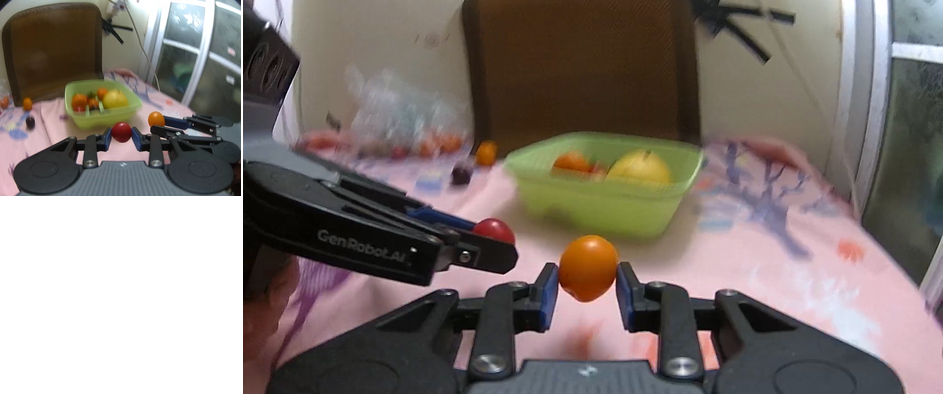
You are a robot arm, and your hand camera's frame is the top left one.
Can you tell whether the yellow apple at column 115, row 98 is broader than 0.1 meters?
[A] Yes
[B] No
B
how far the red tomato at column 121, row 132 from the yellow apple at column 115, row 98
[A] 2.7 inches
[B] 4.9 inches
B
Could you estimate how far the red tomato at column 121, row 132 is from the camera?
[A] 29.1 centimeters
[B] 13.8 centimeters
B
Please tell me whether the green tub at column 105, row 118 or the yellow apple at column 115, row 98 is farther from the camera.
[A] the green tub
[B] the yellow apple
B
